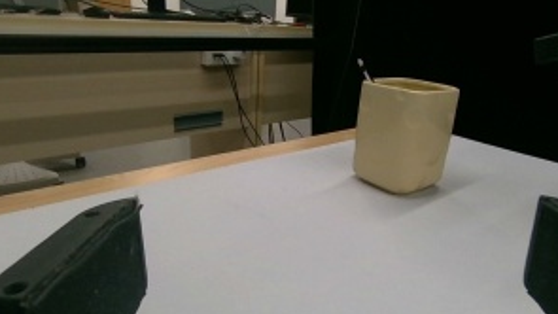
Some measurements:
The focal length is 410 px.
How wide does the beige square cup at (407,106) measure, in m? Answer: 0.096 metres
